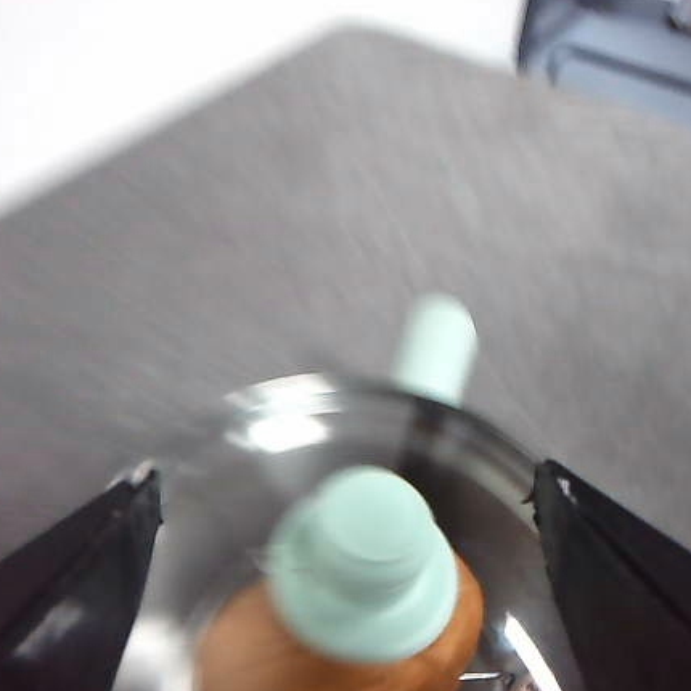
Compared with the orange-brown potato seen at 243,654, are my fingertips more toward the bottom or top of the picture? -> top
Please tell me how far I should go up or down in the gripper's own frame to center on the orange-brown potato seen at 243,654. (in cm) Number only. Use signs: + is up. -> -9.3
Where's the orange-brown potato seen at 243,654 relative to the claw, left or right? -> left
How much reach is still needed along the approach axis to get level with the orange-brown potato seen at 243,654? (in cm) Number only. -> 5.6
